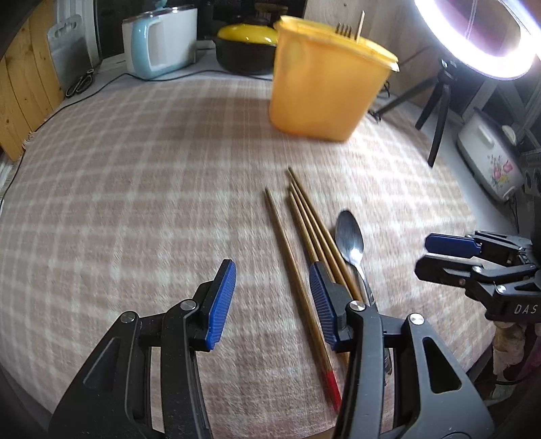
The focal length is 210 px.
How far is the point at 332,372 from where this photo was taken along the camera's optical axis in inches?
4.89

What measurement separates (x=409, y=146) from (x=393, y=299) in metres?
0.293

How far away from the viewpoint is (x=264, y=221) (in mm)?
186

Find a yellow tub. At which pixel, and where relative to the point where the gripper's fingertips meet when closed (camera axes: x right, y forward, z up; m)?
(324, 80), offset (0.055, 0.049, 0.173)

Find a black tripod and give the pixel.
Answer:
(440,97)

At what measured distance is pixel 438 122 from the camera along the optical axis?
9.95 inches

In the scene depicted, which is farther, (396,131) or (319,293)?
(396,131)

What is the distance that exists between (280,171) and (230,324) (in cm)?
15.7

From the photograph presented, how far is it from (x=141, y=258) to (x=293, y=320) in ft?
0.440

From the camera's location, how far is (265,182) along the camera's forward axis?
0.683 ft

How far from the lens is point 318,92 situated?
0.638ft

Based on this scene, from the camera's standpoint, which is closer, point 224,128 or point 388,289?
point 388,289

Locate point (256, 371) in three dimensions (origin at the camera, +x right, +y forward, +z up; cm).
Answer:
(-1.1, 12.1, -11.6)

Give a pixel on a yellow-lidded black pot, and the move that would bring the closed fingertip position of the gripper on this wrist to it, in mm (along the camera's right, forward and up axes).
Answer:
(246, 44), offset (-44, 142, 331)

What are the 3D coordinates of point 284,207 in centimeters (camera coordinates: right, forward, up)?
(1.2, 19.7, 0.6)

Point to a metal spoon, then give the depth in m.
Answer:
[351,239], 0.185 m

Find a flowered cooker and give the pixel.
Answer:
(486, 156)

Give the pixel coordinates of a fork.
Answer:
(344,27)

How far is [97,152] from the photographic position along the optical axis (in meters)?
0.194

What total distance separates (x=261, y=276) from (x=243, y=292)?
20mm

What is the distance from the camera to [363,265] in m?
0.179

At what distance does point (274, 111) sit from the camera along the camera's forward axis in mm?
240

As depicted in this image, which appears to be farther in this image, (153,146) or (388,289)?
(153,146)
